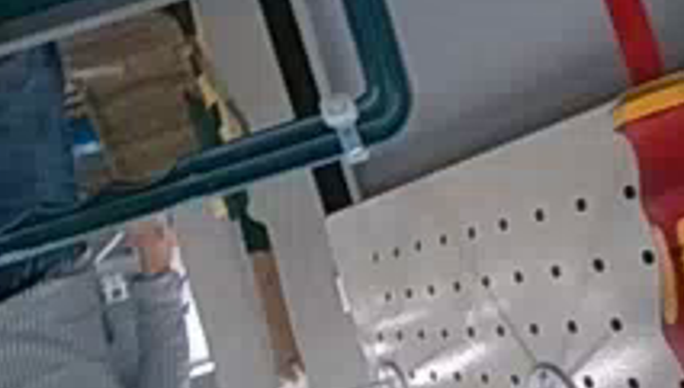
- Quick sanity check: the spot at (512,203) more than 20 centimetres out from the camera?
- Yes.
- Find the depth of the spot at (550,36). Measure in cm. A rough figure will do. Don't use digits.
- Thirty-four centimetres.
- Tell me the distance between the spot at (589,123) and the spot at (550,36). Measure in cm. A rough figure will do. Don't use digits.
- Seven centimetres.
- How much distance separates the camera from the spot at (342,126), in cm? A rough figure will do. Don't use digits.
- Seventeen centimetres.
- Find the distance between the spot at (589,123) and the camera. Measure in cm. A rough figure will do. Don't use digits.
- Thirty centimetres.
- Given 28 centimetres, is the spot at (627,8) nearer the camera than that?
- Yes.
- Estimate the distance between the camera and the spot at (146,142). Measure in cm. A rough figure will do. Don't use digits.
- One hundred ninety-six centimetres.
- Depth reading at the spot at (139,129), in cm? A rough figure will do. Don't use digits.
- One hundred ninety-six centimetres.
